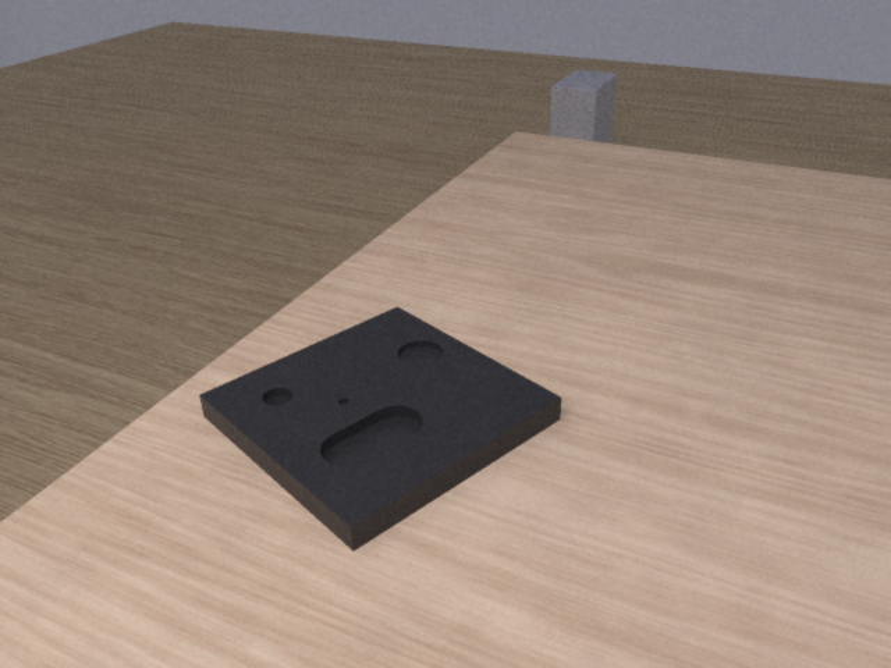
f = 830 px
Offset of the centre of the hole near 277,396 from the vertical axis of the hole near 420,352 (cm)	13.0
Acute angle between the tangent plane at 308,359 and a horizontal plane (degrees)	0
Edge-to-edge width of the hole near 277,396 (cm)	2.5
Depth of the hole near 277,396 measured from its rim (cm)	0.8
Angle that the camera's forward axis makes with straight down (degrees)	59
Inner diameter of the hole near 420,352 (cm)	4.0
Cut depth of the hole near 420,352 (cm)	0.6
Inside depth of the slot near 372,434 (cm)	1.1
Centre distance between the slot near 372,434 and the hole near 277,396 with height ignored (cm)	9.6
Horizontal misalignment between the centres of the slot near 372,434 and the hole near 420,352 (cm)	11.8
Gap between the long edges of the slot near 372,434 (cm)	4.2
